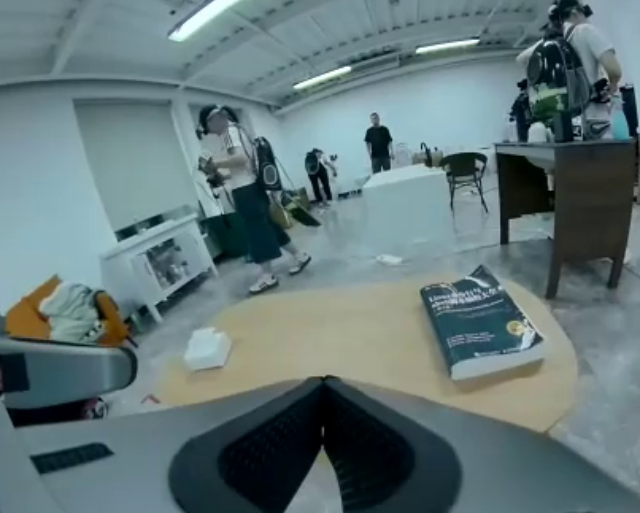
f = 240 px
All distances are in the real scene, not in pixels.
**Please compute the straight-line distance between the spot at pixel (497, 323) and the spot at pixel (254, 205).**
1.7 metres

**Give me the depth of the spot at pixel (272, 94).**
4.4 metres

**Estimate the true distance between the spot at pixel (356, 170) and the spot at pixel (437, 383).**
5.3 metres

